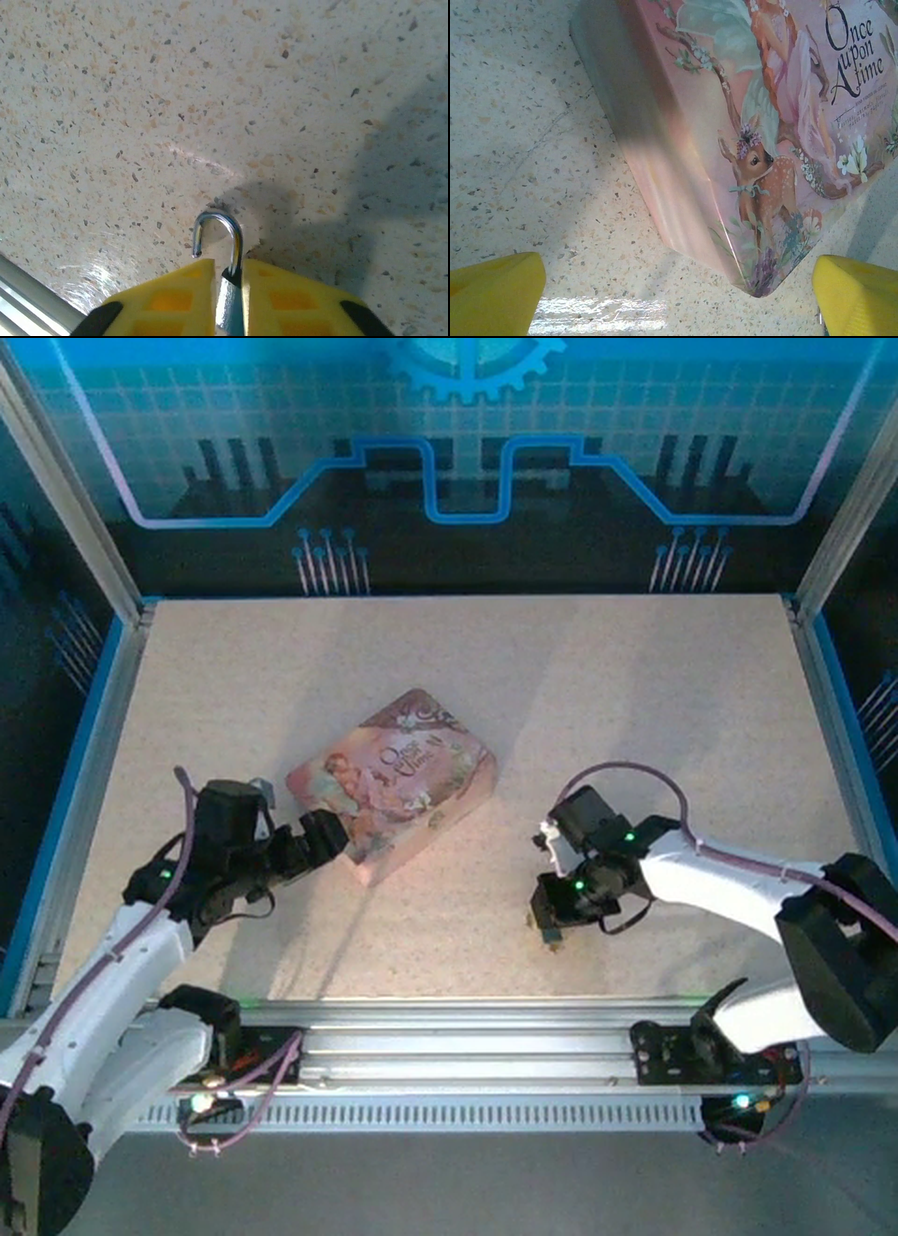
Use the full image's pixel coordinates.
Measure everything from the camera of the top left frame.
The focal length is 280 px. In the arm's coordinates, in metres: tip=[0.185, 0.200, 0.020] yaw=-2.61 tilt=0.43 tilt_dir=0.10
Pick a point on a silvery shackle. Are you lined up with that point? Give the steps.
Silvery shackle: pixel (237, 242)
Spot straight below the gripper: (238, 258)
Offset right in the image ≈ -0.001 m
Offset up in the image ≈ 0.005 m
Image right, in the arm's axes = (cos(yaw), sin(yaw)) = (cos(-2.61), sin(-2.61)) = (-0.862, -0.507)
Image up, in the arm's axes = (-sin(yaw), cos(yaw)) = (0.507, -0.862)
Move = offset right · image right + offset up · image up = -0.001 · (-0.862, -0.507) + 0.005 · (0.507, -0.862) = (0.003, -0.004) m
New position = tip + move = (0.185, 0.200) + (0.003, -0.004) = (0.188, 0.196) m
Distance to move = √(0.003² + (-0.004)²) = 0.005 m
Lined up (within 0.02 m)? 0.005 < 0.02, so yes
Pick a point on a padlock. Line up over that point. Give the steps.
Padlock: pixel (228, 312)
Spot straight below the gripper: (238, 258)
Offset right in the image ≈ -0.001 m
Offset up in the image ≈ -0.019 m
Image right, in the arm's axes = (cos(yaw), sin(yaw)) = (cos(-2.61), sin(-2.61)) = (-0.862, -0.507)
Image up, in the arm's axes = (-sin(yaw), cos(yaw)) = (0.507, -0.862)
Move = offset right · image right + offset up · image up = -0.001 · (-0.862, -0.507) + (-0.019) · (0.507, -0.862) = (-0.009, 0.017) m
New position = tip + move = (0.185, 0.200) + (-0.009, 0.017) = (0.176, 0.217) m
Distance to move = √((-0.009)² + 0.017²) = 0.019 m
Lined up before the move (within 0.02 m)? 0.019 < 0.02, so yes
